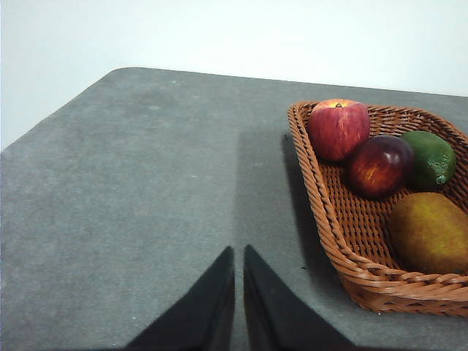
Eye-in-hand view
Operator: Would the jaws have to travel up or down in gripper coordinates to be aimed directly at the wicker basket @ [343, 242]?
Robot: down
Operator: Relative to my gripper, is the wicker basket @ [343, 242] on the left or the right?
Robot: right
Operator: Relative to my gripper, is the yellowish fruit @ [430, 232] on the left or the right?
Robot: right
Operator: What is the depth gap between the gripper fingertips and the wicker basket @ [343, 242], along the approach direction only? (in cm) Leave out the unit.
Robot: 7
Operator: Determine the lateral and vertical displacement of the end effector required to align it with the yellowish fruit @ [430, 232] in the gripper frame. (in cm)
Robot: right 14, then down 6
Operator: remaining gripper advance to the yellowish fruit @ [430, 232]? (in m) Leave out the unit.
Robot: 0.11
